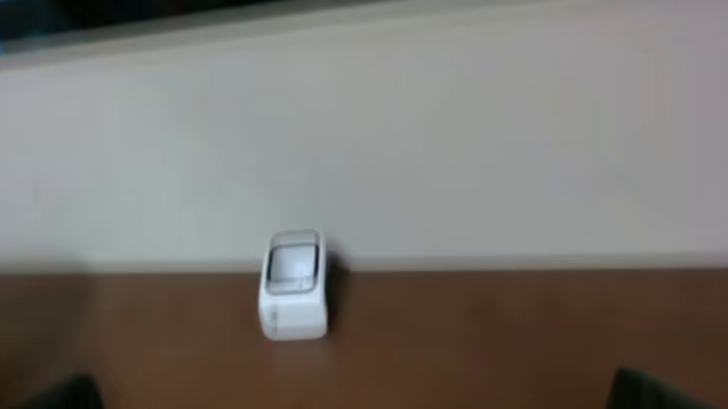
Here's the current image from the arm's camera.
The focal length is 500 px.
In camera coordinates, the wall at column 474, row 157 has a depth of 66.5 centimeters.
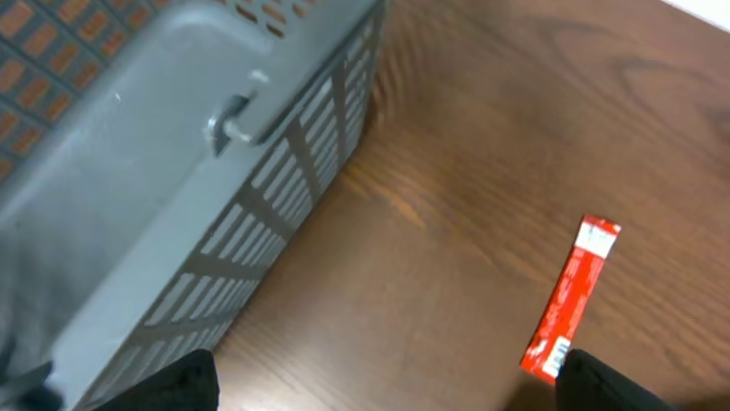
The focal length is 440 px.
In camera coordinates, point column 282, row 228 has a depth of 31.1 centimeters.
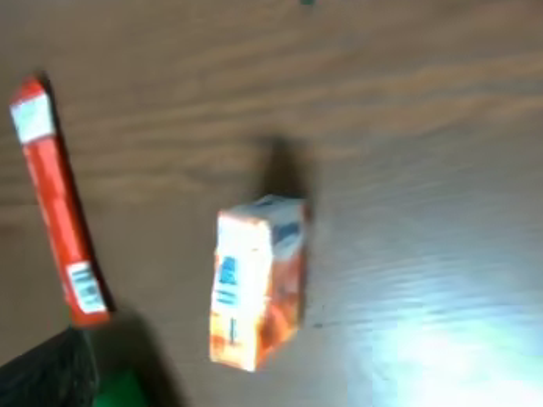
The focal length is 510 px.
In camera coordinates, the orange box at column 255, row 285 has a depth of 23.2 centimeters.
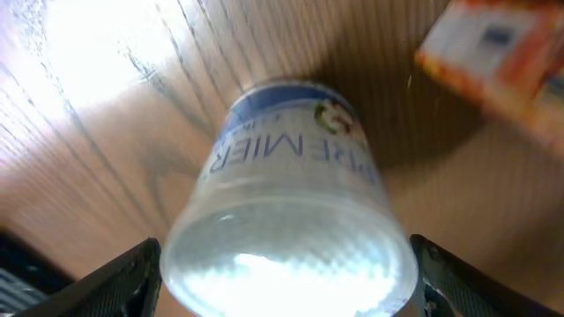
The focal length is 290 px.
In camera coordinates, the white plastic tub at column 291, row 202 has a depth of 7.5 centimeters.
